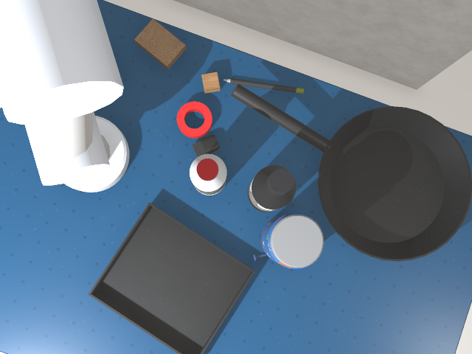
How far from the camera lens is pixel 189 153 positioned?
35.93 inches

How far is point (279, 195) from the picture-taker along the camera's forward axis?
2.364 ft

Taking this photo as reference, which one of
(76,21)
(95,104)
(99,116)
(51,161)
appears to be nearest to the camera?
(76,21)

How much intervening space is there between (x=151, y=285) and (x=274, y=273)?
0.195m

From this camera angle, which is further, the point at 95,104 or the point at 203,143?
the point at 203,143

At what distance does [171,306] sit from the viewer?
2.906 ft

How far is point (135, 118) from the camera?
3.004 feet

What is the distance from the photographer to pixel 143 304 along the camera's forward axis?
0.885 meters

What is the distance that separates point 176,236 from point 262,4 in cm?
90.5

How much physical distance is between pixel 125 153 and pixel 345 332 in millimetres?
446

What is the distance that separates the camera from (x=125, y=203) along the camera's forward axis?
90.2cm

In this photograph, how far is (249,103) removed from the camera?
2.806ft

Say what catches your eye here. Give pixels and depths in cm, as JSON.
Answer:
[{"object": "bottle", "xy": [271, 189], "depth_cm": 68.5}, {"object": "pan", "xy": [386, 178], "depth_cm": 91.4}]

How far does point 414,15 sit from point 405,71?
1.178 feet

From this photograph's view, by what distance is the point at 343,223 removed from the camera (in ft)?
2.950

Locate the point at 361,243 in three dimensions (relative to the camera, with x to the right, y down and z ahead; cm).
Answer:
(19.4, 10.4, 87.9)

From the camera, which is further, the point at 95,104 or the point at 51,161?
the point at 51,161

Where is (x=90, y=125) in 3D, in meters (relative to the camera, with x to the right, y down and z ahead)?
(-0.162, -0.057, 0.628)
